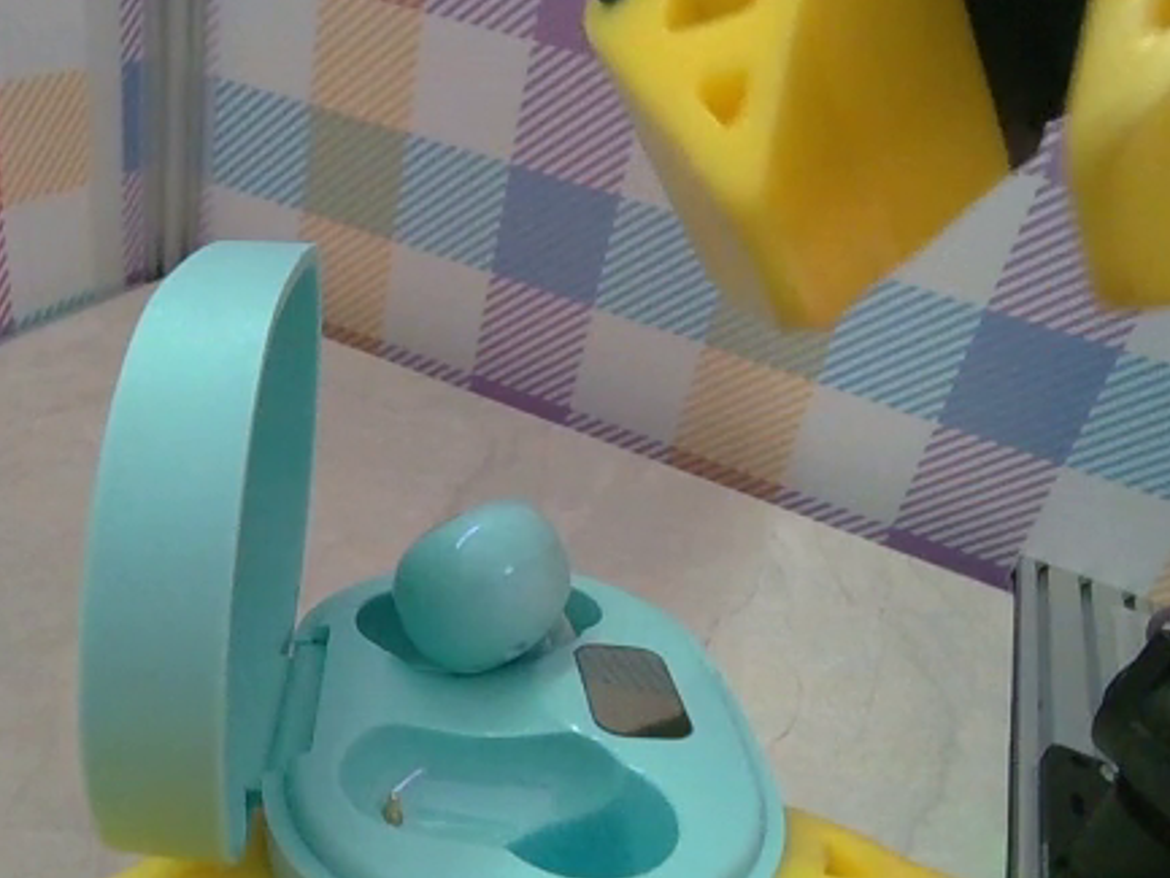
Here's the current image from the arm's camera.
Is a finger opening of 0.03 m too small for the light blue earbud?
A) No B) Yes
A
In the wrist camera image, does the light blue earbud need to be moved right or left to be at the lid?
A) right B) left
B
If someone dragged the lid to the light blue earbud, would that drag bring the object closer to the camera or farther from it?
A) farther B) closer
A
